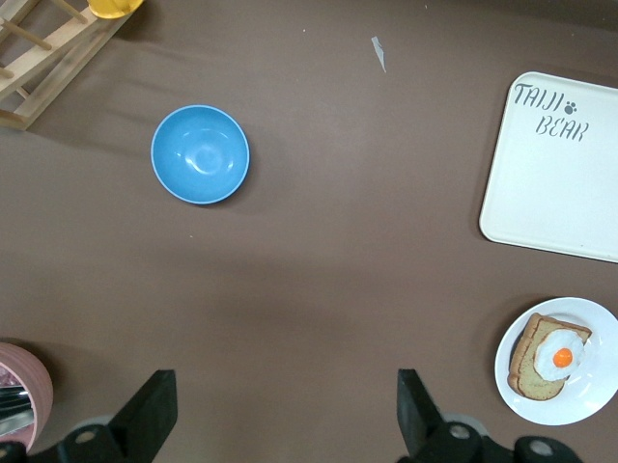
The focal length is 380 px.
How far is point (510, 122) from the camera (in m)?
0.573
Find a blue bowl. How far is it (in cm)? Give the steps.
Location: (200, 155)
Edge pixels: (200, 105), (200, 204)
Span in the image = 204 - 105 = 99 px
Actual span ≈ 13.7 cm
Distance from the camera = focal length · actual span / span in the image = 380 · 13.7 / 99 = 52.6 cm
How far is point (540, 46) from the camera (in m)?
0.562
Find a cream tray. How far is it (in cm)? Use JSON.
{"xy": [555, 193], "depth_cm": 59.2}
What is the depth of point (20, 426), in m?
0.564
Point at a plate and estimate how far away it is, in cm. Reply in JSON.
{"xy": [589, 399], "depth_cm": 61.6}
